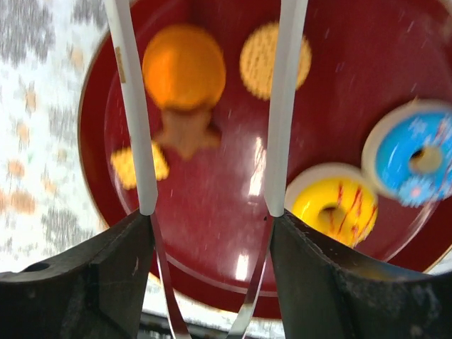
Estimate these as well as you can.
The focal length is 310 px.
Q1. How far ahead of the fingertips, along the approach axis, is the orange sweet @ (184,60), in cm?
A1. 11.1cm

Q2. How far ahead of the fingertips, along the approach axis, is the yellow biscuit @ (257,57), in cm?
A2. 11.4cm

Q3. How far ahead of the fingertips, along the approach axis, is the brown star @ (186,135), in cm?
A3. 8.9cm

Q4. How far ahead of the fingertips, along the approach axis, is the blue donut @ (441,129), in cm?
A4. 6.0cm

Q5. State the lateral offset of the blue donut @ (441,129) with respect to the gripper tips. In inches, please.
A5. 5.6in right

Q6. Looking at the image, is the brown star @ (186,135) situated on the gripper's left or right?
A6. left

